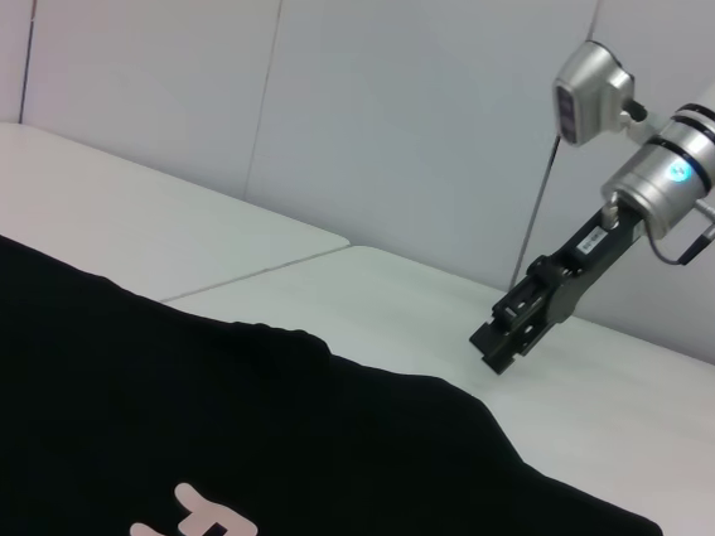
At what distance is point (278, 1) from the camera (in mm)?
941

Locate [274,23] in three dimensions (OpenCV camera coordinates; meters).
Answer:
(-0.103, -0.303, 0.948)

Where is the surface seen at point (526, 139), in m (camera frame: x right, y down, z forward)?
(0.188, -0.144, 0.861)

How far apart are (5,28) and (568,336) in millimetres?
833

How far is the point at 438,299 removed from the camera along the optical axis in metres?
0.803

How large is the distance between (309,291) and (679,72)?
439 mm

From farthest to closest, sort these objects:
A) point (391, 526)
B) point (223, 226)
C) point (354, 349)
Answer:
1. point (223, 226)
2. point (354, 349)
3. point (391, 526)

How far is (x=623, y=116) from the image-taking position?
2.032 feet

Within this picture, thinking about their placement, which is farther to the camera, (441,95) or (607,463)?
(441,95)

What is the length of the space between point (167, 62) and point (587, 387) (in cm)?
68.0

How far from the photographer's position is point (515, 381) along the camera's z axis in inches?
24.89

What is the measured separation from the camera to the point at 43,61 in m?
1.077

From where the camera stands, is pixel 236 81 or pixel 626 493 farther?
pixel 236 81

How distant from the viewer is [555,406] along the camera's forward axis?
0.603 m

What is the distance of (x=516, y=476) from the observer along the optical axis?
462 mm

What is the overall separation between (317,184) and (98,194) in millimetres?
262

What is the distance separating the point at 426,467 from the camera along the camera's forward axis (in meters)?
0.450

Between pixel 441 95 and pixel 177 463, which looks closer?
pixel 177 463

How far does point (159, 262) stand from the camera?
700 millimetres

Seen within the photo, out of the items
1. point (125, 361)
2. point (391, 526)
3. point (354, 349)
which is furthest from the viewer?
point (354, 349)

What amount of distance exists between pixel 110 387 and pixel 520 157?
56.2cm

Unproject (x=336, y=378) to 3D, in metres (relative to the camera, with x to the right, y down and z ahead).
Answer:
(-0.015, 0.075, 0.521)

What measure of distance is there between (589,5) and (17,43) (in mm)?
755
